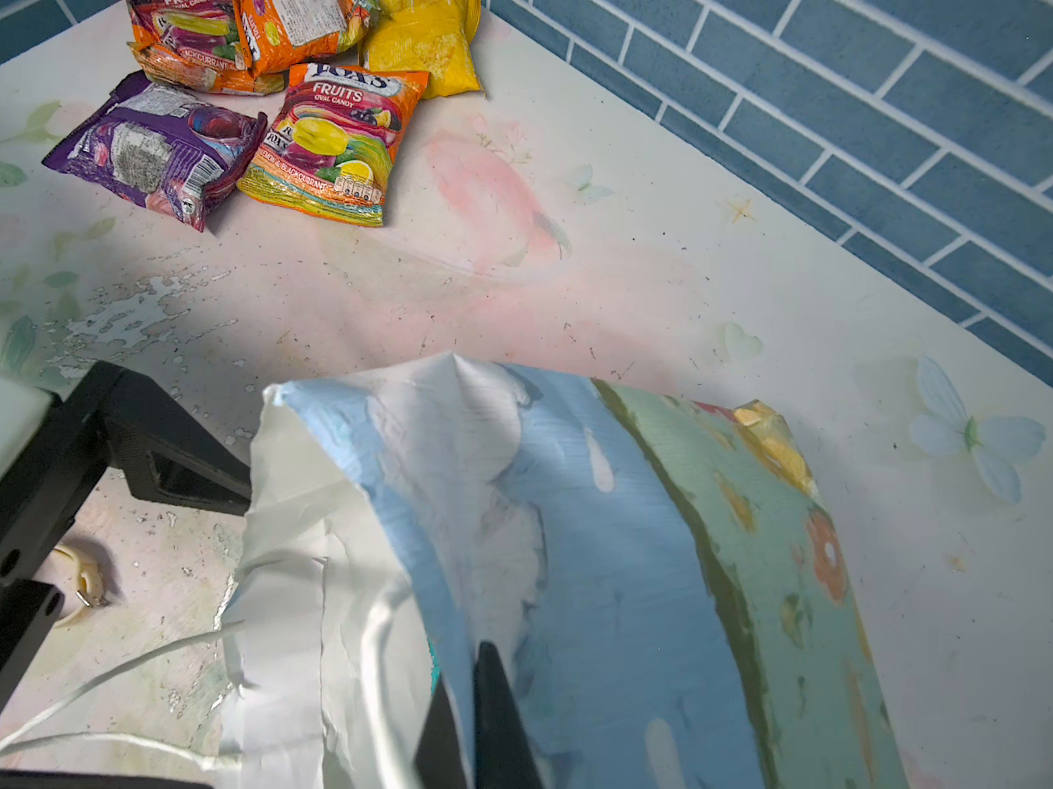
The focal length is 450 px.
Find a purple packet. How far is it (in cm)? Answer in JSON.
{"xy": [167, 149], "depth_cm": 36.9}
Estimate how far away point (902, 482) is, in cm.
35.0
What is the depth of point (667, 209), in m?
0.427
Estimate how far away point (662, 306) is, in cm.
39.1
